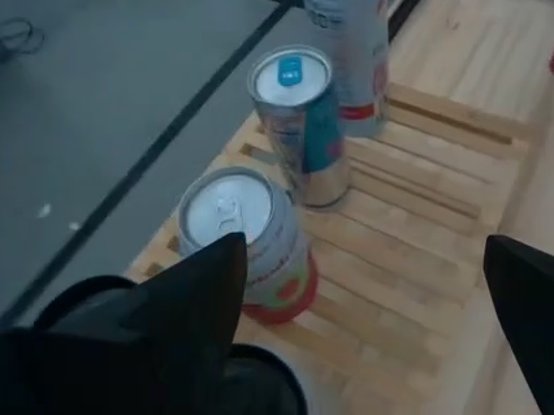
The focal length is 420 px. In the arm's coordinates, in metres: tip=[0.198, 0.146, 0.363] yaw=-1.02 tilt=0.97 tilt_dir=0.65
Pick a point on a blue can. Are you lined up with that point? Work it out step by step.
Blue can: at (290, 77)
Spot straight below the gripper: (400, 388)
Gap right in the image ≈ -0.047 m
Gap up in the image ≈ 0.147 m
Image right, in the arm's axes = (cos(yaw), sin(yaw)) = (cos(-1.02), sin(-1.02)) = (0.523, -0.852)
Image up, in the arm's axes = (-sin(yaw), cos(yaw)) = (0.852, 0.523)
Move = gap right · image right + gap up · image up = -0.047 · (0.523, -0.852) + 0.147 · (0.852, 0.523) = (0.101, 0.117) m
Goal = tip + move = (0.198, 0.146) + (0.101, 0.117) = (0.299, 0.263) m
Length of the move = √(0.101² + 0.117²) = 0.155 m
Lined up (within 0.02 m)? 0.155 ≥ 0.02, so no
